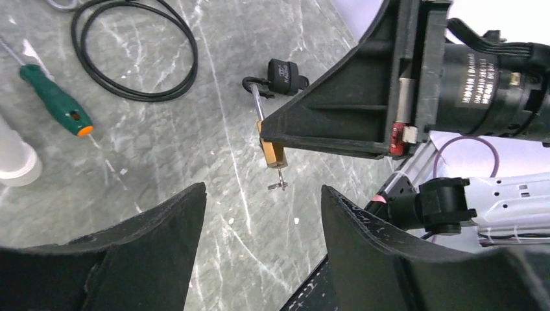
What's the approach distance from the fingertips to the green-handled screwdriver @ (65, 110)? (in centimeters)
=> approximately 13.0 centimeters
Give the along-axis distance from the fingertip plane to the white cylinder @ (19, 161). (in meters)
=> approximately 0.054 meters
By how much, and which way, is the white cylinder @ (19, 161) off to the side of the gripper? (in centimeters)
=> 19.7 centimeters to the left
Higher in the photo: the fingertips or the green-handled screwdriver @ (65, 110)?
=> the green-handled screwdriver @ (65, 110)
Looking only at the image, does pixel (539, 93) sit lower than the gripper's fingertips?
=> no
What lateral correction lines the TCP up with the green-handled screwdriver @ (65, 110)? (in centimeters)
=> 20.5 centimeters to the left
